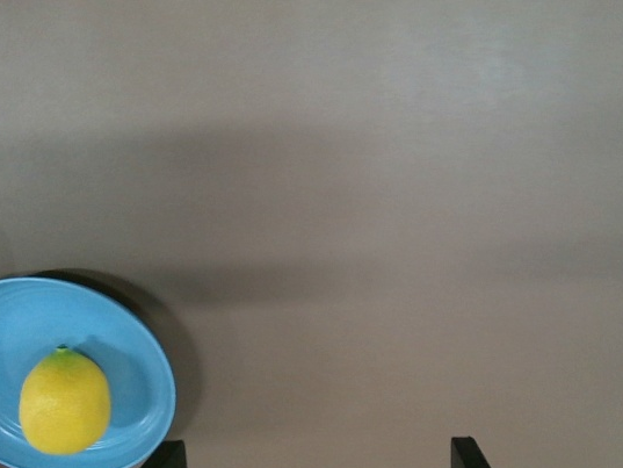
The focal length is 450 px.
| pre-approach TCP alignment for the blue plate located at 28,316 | 25.3 cm left, then 0.6 cm up |
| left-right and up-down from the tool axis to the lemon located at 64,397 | 20.6 cm left, then 5.0 cm down |
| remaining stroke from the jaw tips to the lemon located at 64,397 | 17.5 cm |
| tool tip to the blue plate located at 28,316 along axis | 20.9 cm |
